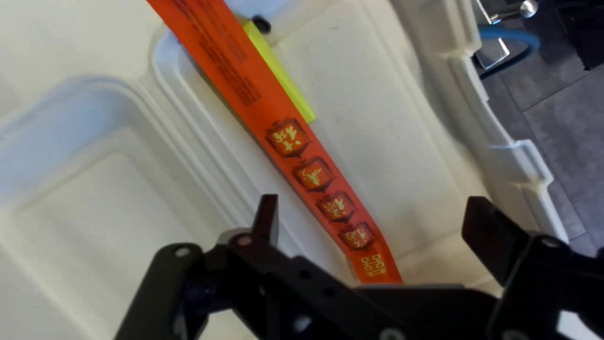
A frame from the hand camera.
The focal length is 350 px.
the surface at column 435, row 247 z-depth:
0.226 m
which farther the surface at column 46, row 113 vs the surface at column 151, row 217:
the surface at column 151, row 217
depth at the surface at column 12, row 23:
0.231 m
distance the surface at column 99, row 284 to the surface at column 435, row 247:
0.227 m
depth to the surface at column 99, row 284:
0.237 m
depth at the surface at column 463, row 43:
0.159 m
